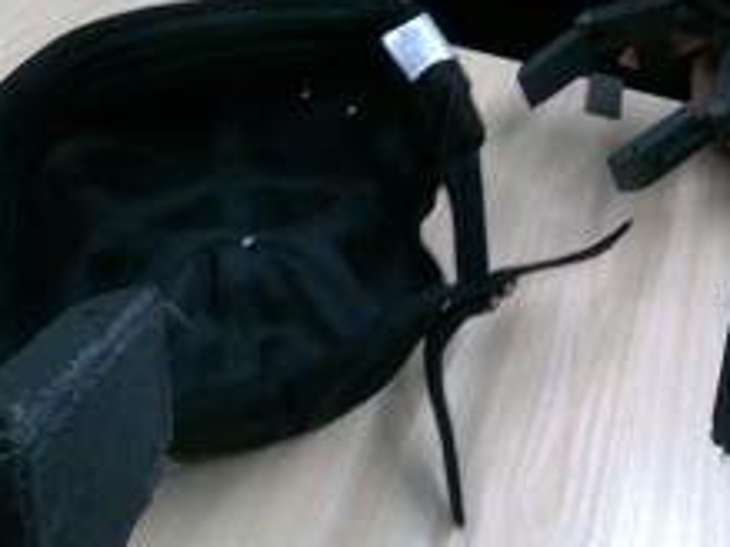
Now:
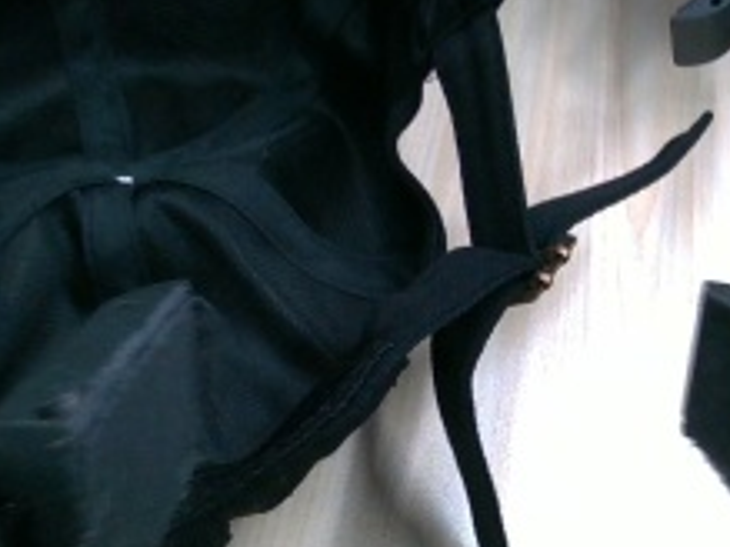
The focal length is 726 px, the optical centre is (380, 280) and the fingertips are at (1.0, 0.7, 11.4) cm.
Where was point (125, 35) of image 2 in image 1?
[255, 159]
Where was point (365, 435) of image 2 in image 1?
[382, 411]
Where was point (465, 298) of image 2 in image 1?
[440, 300]
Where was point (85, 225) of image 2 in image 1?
[221, 264]
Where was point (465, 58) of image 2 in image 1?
[459, 175]
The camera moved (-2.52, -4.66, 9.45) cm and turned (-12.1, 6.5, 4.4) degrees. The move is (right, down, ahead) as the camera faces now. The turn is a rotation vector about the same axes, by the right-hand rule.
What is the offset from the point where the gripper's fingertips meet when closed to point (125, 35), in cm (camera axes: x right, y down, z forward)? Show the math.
Same point in image 1: (255, 159)
Lens distortion: small, but the shift is too small to rely on once the turn is undone
Estimated depth ≈ 22.8 cm
Right of the camera = (x - centre x) · depth / focal length = (125 - 380) · 22.8 / 726 = -8.0 cm
Down from the camera = (y - centre y) · depth / focal length = (35 - 280) · 22.8 / 726 = -7.7 cm
Offset = (right, down, depth) - fingertips = (-8.0, -7.7, 22.8) - (1.0, 0.7, 11.4) = (-9.0, -8.4, 11.4) cm
Between the fingers? no
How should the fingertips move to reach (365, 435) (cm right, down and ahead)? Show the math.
Same point in image 1: (382, 411)
Lens distortion: small
Corrected for the turn = (382, 411) rotated by (12.1, -6.5, -4.4) degrees = (304, 259)
Shift in y = 259 - 435 = -176 px
Pixels from centre = 259 - 280 = -21 px
Depth = (focal length · move down - pixels from centre · move ahead) / shift = (726 · (-4.66) - (-21) · 9.45) / (-176) = (-3383.16 - (-198.45)) / (-176) = -3184.71 / (-176) = 18.1 cm
Right of the camera = (x - centre x) · depth / focal length = (365 - 380) · 18.1 / 726 = -0.4 cm
Down from the camera = (y - centre y) · depth / focal length = (435 - 280) · 18.1 / 726 = 3.9 cm
Offset = (right, down, depth) - fingertips = (-0.4, 3.9, 18.1) - (1.0, 0.7, 11.4) = (-1.4, 3.2, 6.7) cm
Between the fingers? no
